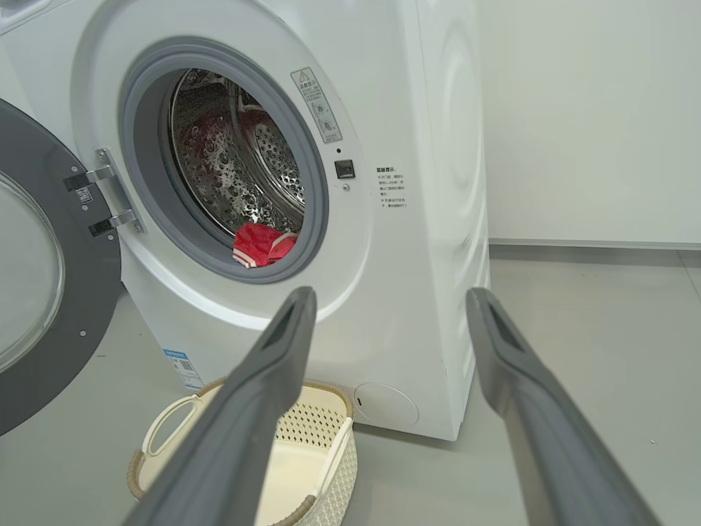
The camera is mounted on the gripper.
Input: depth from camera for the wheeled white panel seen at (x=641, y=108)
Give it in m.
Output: 0.758 m.
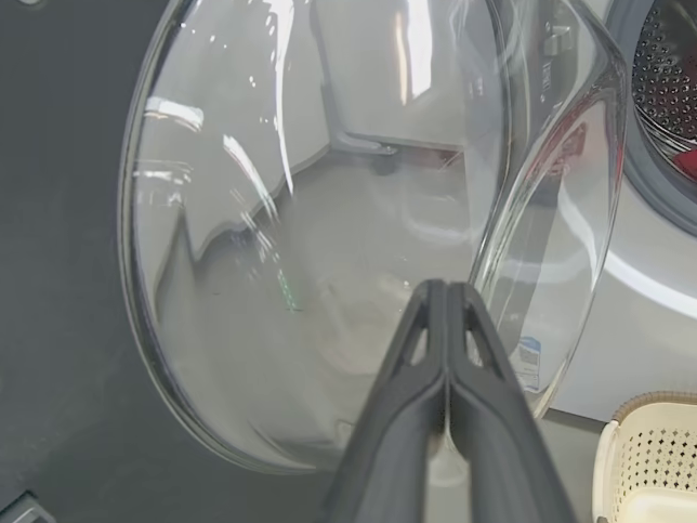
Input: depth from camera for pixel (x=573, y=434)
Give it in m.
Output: 0.621 m.
